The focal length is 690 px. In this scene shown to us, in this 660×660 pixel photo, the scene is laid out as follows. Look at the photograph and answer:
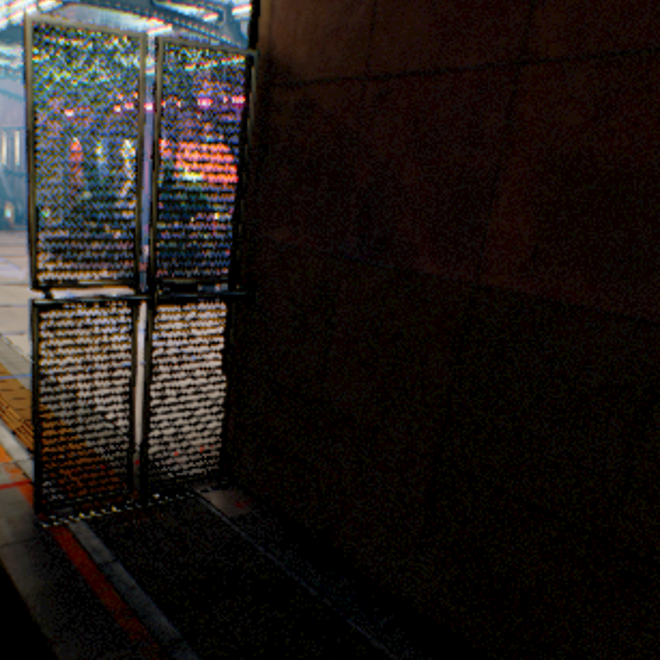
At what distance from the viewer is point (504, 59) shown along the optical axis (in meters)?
5.58

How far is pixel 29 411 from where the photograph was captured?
32.7 feet

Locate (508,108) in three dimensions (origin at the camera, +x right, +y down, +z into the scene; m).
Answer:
(1.18, -1.51, 5.55)

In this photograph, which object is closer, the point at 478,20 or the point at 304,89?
the point at 478,20

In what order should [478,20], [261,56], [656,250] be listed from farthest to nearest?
1. [261,56]
2. [478,20]
3. [656,250]

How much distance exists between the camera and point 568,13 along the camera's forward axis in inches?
206

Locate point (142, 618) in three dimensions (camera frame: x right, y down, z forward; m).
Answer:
(-1.64, 2.54, 5.58)

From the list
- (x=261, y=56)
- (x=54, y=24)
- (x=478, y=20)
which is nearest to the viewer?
(x=478, y=20)

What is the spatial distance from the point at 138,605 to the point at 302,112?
4.99 meters

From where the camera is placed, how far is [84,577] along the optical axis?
6.04m

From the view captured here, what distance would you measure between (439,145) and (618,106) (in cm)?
137

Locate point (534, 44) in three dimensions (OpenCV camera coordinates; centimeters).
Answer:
(129, -187, 540)

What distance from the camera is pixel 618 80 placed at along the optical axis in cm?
499

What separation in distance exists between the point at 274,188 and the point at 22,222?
33.9m

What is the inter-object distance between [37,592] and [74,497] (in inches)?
63.3

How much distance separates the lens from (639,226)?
16.0 feet

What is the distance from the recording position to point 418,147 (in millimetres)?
6162

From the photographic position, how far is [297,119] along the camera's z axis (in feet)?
23.9

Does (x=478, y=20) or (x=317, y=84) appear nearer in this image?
(x=478, y=20)

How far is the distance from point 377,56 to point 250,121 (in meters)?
1.71

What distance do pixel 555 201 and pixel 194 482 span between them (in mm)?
5193

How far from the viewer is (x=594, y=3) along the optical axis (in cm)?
510

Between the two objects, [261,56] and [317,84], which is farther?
[261,56]
